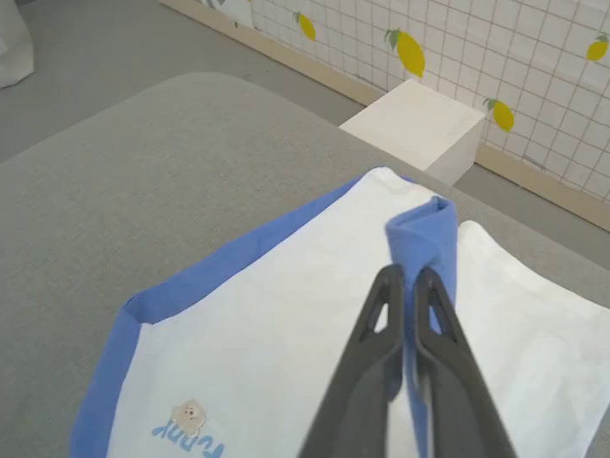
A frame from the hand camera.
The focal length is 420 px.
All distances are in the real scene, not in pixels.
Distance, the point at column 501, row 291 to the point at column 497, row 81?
25.1 inches
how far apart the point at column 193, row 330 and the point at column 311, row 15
39.7 inches
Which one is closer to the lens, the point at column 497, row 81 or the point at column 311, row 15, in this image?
the point at column 497, row 81
